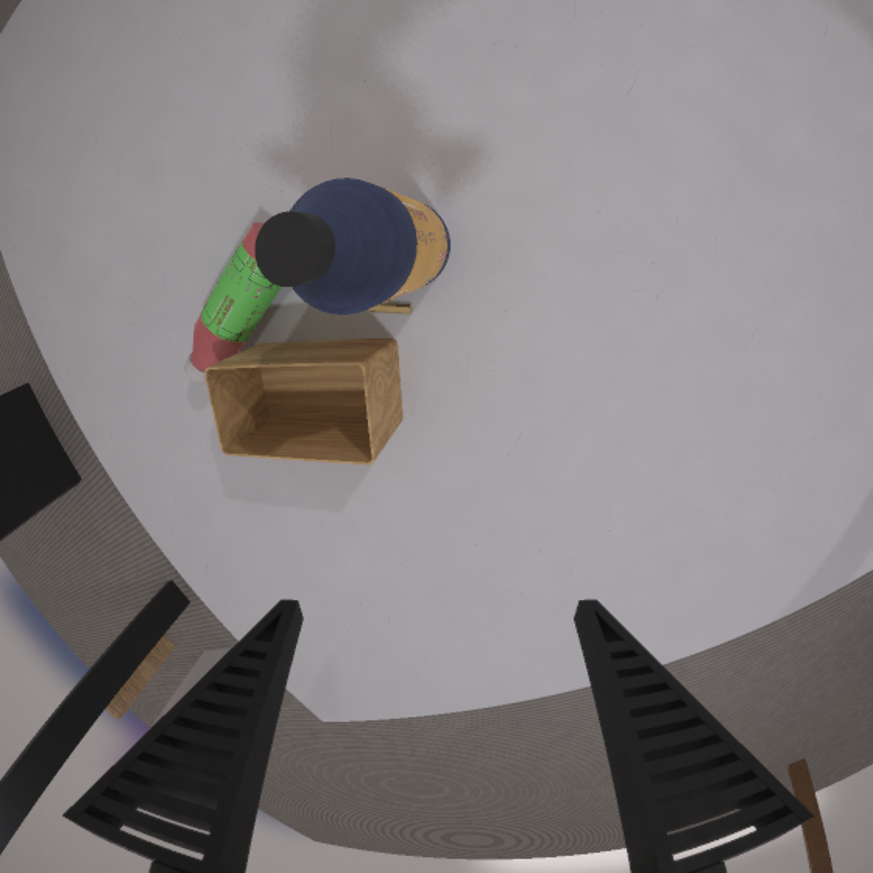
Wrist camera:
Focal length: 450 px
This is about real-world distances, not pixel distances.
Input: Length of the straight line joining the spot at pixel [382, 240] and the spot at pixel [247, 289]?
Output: 7 inches
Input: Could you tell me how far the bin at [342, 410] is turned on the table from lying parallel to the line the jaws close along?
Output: 2°
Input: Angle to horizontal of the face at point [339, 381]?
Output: 0°
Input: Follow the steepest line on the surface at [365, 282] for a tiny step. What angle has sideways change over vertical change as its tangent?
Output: 32°
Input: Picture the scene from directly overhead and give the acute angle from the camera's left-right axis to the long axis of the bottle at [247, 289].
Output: 48°
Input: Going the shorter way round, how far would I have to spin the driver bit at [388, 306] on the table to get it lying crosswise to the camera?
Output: 3°
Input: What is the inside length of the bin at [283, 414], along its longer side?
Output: 5 inches
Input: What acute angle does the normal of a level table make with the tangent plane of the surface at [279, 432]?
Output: 0°
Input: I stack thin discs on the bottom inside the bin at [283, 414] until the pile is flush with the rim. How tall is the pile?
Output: 3 inches
